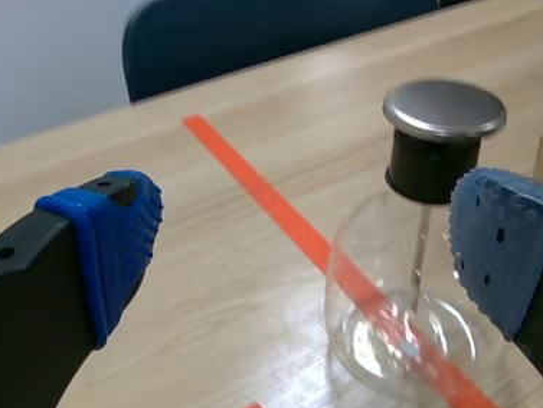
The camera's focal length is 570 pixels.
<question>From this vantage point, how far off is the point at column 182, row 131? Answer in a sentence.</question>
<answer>The camera is 21.2 in from the point at column 182, row 131.</answer>
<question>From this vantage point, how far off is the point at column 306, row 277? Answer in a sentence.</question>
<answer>The camera is 14.8 in from the point at column 306, row 277.</answer>
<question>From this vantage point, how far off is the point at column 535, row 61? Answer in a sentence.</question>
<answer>The camera is 23.7 in from the point at column 535, row 61.</answer>
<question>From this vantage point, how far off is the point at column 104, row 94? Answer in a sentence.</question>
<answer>The camera is 73.5 in from the point at column 104, row 94.</answer>
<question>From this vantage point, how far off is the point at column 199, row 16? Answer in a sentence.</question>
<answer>The camera is 26.0 in from the point at column 199, row 16.</answer>
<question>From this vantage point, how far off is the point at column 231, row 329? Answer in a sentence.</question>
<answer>The camera is 13.6 in from the point at column 231, row 329.</answer>
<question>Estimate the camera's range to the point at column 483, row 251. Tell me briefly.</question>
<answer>Approximately 4.7 in.</answer>
